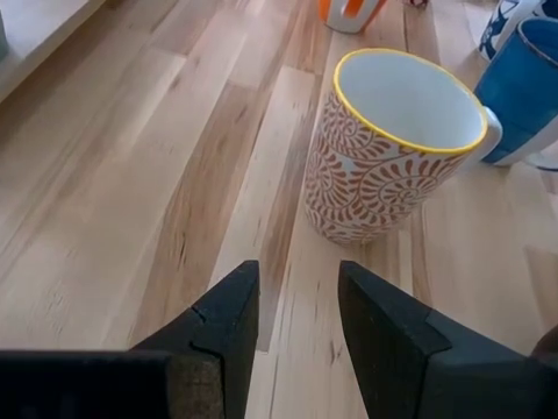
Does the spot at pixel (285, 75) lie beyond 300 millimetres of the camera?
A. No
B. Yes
B
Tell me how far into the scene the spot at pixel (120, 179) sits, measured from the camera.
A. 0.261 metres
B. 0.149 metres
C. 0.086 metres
A
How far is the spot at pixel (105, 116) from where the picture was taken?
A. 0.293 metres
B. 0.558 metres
A
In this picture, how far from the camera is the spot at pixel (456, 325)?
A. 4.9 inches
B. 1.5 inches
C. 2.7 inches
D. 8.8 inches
C
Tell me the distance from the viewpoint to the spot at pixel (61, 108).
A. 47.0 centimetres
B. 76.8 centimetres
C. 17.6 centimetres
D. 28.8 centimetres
D
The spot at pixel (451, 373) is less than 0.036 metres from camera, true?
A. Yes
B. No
B
